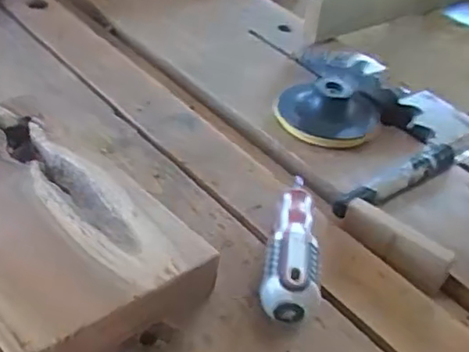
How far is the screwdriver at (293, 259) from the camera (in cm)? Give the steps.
Opposite edges: (296, 176), (296, 323)
Actual span parallel to the image plane ≈ 9.4 cm
Apparent span = 323 - 176 = 147 px
Focal length ≈ 600 px
Distance from the camera = focal length · actual span / apparent span = 600 · 9.4 / 147 = 38.4 cm
